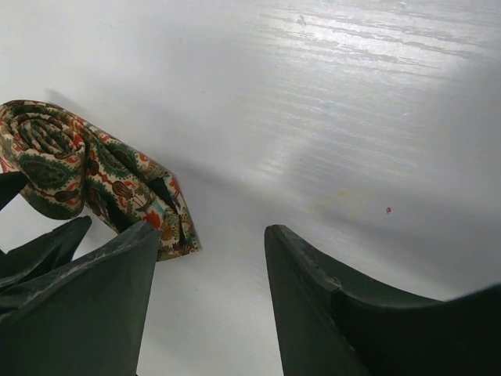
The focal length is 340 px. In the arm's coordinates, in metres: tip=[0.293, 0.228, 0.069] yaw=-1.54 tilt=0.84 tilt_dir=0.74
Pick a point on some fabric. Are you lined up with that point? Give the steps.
Fabric: pixel (83, 168)
Spot straight below the gripper: (270, 197)
Error right in the image ~ -0.151 m
Error up in the image ~ -0.001 m
Image right, in the arm's axes = (cos(yaw), sin(yaw)) = (cos(-1.54), sin(-1.54)) = (0.031, -1.000)
Image up, in the arm's axes = (-sin(yaw), cos(yaw)) = (1.000, 0.031)
Move = error right * image right + error up * image up = -0.151 * (0.031, -1.000) + (-0.001) * (1.000, 0.031) = (-0.006, 0.151) m
New position = tip + move = (0.293, 0.228) + (-0.006, 0.151) = (0.287, 0.379) m
Length of the move = sqrt((-0.006)**2 + 0.151**2) = 0.151 m
Lined up (within 0.02 m)? 0.151 >= 0.02, so no
